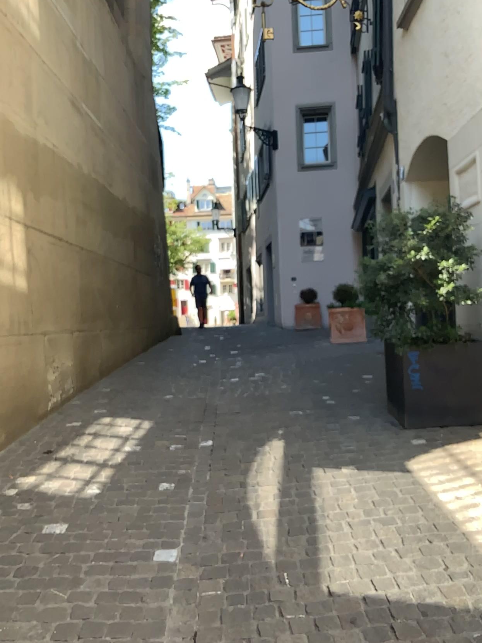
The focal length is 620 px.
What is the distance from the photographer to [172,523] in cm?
318

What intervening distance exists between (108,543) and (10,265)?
2.52 meters

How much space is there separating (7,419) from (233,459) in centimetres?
169

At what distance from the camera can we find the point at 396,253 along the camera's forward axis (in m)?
4.64

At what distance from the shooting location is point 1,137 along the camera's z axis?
4.68 metres

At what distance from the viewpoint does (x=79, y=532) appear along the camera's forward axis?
3.10m

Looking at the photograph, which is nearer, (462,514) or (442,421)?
(462,514)

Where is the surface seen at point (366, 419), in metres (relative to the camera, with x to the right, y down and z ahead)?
(0.96, 0.74, 4.73)

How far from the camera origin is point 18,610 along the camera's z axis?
2429mm

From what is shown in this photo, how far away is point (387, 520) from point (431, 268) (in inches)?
80.1

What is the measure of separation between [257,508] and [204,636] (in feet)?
3.55

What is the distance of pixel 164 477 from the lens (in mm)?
3830

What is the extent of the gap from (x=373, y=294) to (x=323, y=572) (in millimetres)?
2625

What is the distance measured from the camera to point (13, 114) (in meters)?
4.95

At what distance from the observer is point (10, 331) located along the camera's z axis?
15.2ft

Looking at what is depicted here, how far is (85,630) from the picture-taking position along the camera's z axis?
2295 millimetres

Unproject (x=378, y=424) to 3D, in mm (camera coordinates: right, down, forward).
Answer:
(1008, 756, 4556)

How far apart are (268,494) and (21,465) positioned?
1656 mm

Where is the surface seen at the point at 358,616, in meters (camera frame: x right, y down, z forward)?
(0.43, 1.07, 2.27)
